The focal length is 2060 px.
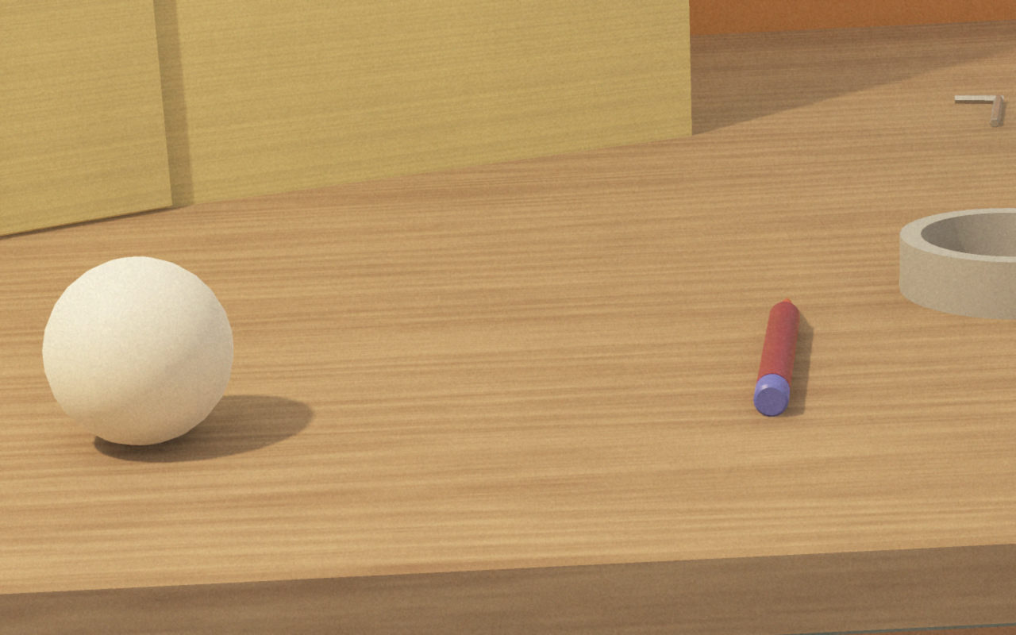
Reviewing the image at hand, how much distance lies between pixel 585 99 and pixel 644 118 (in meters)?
0.04

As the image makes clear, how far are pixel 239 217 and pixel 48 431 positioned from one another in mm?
332

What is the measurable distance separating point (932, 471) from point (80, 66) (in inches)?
21.54

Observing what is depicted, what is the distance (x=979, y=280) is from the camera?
2.736 feet

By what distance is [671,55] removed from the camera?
3.946 feet

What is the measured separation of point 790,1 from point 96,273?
38.32 inches

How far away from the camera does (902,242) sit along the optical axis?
0.87 m

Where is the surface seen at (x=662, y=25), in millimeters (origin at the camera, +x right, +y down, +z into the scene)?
(90, -170, 1196)

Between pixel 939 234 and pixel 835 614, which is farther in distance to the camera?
pixel 939 234

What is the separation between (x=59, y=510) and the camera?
67.7 centimetres

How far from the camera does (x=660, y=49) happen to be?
119.9 centimetres

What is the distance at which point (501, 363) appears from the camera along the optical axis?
80.9 centimetres

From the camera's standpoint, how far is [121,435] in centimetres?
71.5

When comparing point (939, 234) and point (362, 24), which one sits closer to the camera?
point (939, 234)

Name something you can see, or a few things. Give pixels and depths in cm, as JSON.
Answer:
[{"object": "ball", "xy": [138, 351], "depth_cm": 69.8}, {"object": "hex key", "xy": [984, 100], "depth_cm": 127.3}]

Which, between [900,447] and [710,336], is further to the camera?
[710,336]

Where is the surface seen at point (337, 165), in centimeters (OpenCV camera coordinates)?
(-9.4, -8.4, 113.4)

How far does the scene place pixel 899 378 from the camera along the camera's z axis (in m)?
0.77
